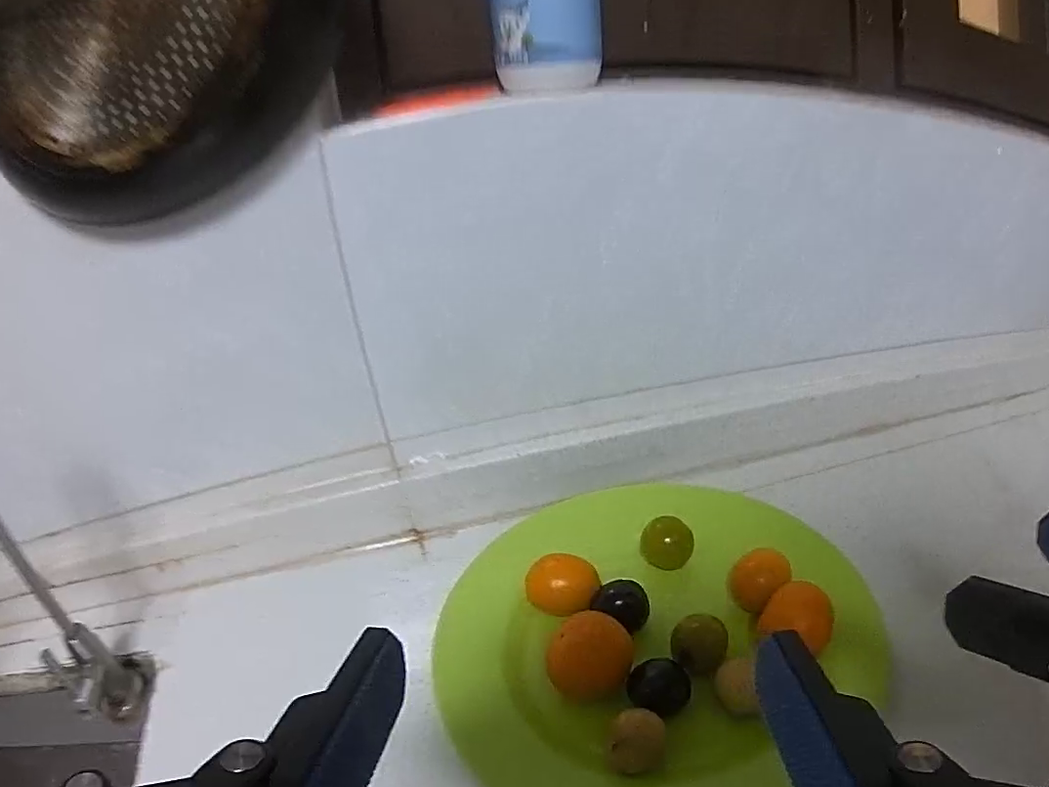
The answer for where the small dark fruit at (660, 684) is vertically in the image relative to the soap bottle at (546, 22) is down.
Vertical direction of the soap bottle at (546, 22) from the green plate at (535, 747) in the frame: up
Toward the soap bottle at (546, 22), the orange at (589, 654) must move in the image in this vertical direction: up.
